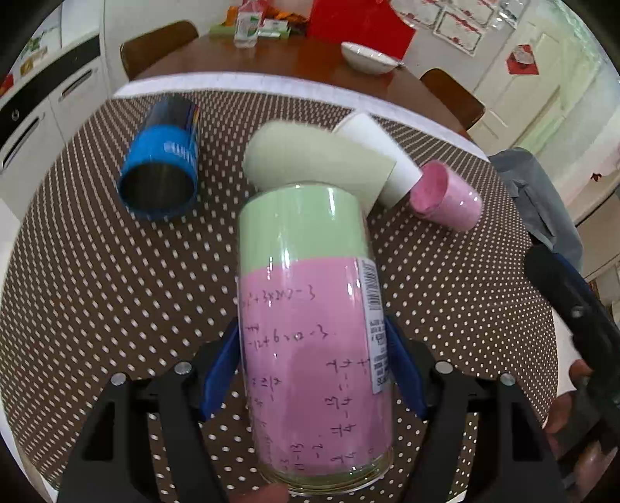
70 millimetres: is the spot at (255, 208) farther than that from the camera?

Yes.

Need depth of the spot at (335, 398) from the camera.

That's 72 millimetres.

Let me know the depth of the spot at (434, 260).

Estimated at 225 millimetres.

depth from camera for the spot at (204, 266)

The spot at (204, 266) sits about 168 millimetres away.

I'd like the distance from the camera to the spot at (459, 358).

The spot at (459, 358) sits about 185 millimetres away.

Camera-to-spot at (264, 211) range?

Its depth is about 95 millimetres.

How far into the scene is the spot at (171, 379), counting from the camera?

The depth is 63 millimetres.

